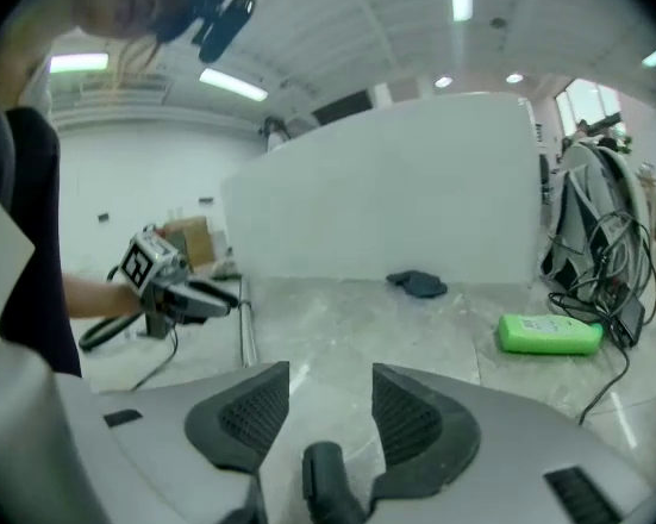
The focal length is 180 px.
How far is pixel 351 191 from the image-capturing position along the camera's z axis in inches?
23.11

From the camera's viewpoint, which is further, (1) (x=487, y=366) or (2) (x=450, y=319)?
(2) (x=450, y=319)

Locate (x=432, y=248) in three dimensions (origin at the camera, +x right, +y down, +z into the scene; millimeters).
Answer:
(323, -46, 511)

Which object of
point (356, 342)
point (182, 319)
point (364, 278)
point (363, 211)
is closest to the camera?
point (182, 319)

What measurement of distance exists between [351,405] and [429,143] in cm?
63.9

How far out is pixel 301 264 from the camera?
78.2 centimetres

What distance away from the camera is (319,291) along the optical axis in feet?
2.02

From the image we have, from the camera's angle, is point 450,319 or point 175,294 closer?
point 175,294

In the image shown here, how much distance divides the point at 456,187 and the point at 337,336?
512 mm

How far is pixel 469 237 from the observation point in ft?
1.47

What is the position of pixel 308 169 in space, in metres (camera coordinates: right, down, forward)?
(-0.072, -0.348, 0.642)

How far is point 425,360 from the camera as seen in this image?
0.25 metres

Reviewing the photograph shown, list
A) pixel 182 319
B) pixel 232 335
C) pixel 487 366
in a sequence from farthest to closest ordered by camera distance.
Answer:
1. pixel 232 335
2. pixel 182 319
3. pixel 487 366

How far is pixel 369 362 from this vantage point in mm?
271

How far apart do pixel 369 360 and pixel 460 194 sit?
49.8 centimetres

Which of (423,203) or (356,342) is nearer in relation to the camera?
(356,342)

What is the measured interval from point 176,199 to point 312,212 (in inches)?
127.04

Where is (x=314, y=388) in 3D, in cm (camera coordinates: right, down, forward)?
(-2.0, 19.1, 23.5)

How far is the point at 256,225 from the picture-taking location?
859mm

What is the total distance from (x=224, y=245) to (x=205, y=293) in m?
2.90

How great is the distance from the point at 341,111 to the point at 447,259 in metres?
4.39

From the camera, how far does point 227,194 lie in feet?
3.01

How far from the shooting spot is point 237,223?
934 millimetres
